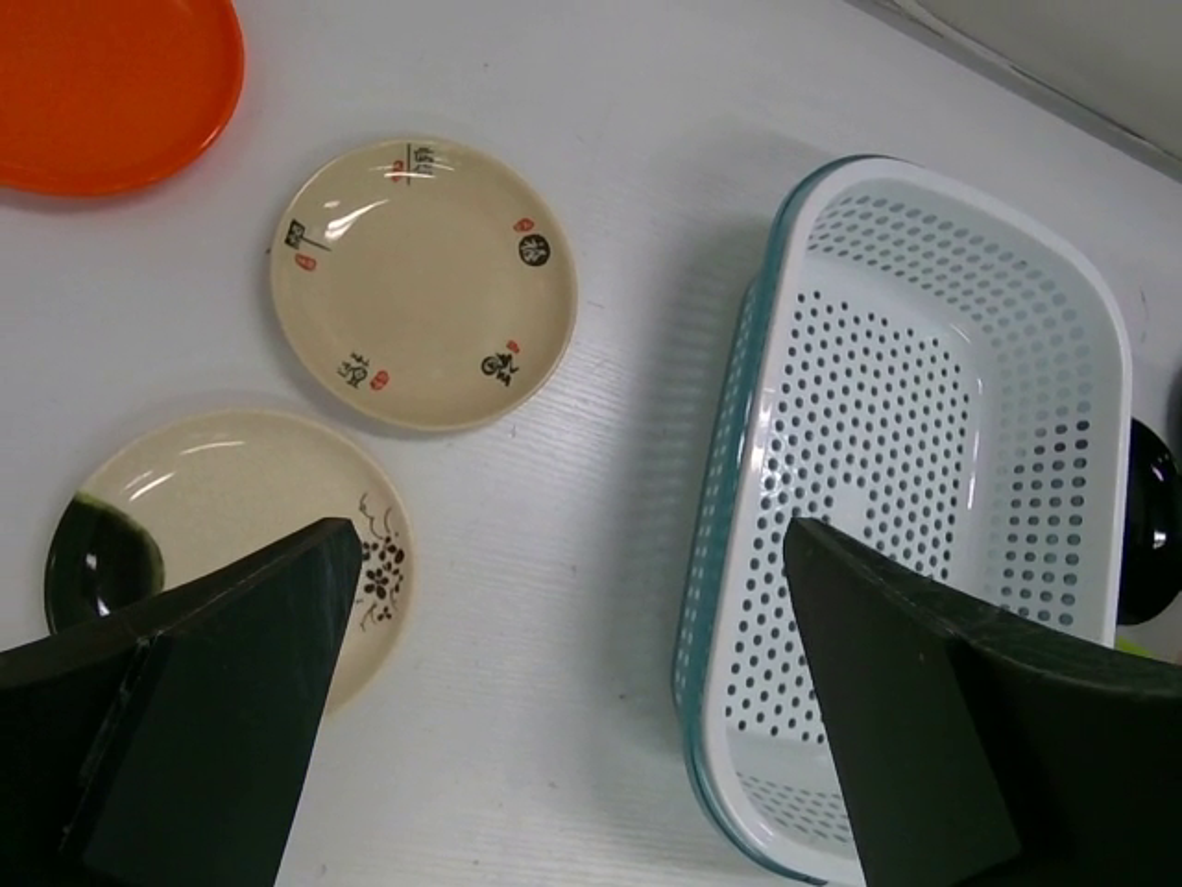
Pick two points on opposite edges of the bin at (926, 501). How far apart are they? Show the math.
Actual size ≈ 23.6 cm
Edge pixels: (703, 493), (1119, 567)
Size in the image = √((1119 − 703)² + (567 − 493)²) = 423 px
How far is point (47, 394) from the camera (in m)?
0.315
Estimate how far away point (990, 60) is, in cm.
53.5
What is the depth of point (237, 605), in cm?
10.1
